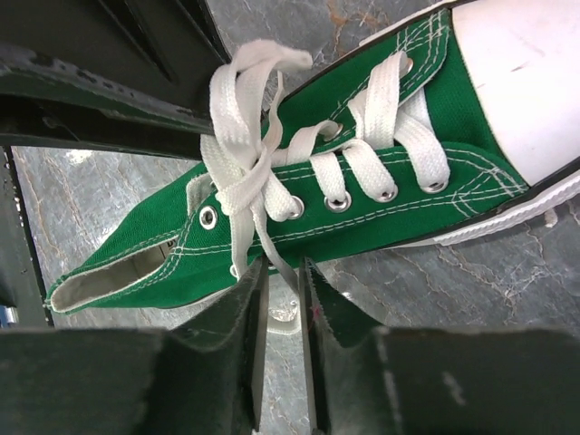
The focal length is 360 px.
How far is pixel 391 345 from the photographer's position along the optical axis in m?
0.04

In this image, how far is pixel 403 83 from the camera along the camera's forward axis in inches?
4.98

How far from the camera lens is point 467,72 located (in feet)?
0.39

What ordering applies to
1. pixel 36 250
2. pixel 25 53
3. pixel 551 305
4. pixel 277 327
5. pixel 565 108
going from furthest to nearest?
pixel 36 250 → pixel 277 327 → pixel 551 305 → pixel 565 108 → pixel 25 53

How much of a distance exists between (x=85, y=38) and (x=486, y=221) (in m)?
0.14

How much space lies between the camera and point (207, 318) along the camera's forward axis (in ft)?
0.28

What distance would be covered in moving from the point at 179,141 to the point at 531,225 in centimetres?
14.8

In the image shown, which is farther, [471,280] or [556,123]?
[471,280]

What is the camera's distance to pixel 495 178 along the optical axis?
117 millimetres

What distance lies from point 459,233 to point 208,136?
100mm

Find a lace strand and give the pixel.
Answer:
(274, 255)

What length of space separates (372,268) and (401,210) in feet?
0.17

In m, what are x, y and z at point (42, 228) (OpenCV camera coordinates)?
(-0.208, 0.009, 0.295)

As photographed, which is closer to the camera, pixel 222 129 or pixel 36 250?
pixel 222 129

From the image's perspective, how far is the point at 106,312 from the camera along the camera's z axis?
26.5 centimetres

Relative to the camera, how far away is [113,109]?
0.299 ft

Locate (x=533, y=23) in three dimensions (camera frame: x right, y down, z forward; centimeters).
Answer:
(7.8, -6.3, 11.2)

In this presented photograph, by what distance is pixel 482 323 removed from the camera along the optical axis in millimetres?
158
